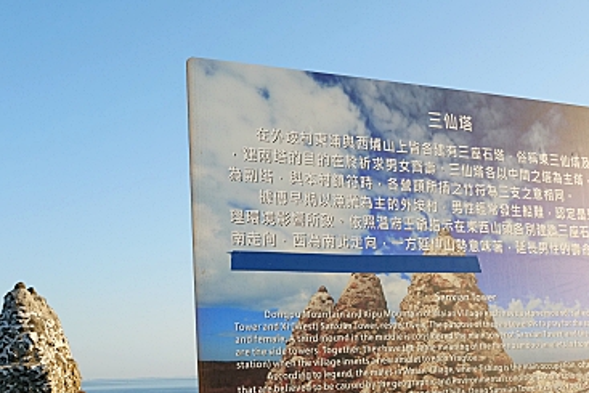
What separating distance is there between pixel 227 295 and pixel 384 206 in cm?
115

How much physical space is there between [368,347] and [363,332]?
0.27 feet

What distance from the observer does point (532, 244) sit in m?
4.71

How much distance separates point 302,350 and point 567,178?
8.09 feet

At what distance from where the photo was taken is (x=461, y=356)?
13.8 feet

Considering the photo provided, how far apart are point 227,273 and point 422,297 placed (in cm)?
120

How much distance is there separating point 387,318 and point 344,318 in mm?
271

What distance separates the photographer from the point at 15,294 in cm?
1308

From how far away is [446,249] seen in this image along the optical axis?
4.37m

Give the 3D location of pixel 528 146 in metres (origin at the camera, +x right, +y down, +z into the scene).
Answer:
(1.57, -0.33, 5.01)

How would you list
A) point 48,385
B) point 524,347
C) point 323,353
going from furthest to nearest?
point 48,385, point 524,347, point 323,353

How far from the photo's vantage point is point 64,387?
530 inches

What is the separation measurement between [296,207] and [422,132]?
3.65 feet

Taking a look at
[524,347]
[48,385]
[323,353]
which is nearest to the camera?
[323,353]

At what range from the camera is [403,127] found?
4524mm

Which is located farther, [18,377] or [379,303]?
[18,377]

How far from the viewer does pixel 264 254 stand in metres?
3.77

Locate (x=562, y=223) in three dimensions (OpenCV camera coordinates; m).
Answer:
(1.78, 0.19, 4.92)

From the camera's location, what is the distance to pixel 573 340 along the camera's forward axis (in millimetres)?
4668

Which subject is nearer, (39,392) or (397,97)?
(397,97)

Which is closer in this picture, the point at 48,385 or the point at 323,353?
the point at 323,353

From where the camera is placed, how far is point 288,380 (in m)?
3.65

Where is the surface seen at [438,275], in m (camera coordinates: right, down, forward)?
(0.84, 0.46, 4.26)
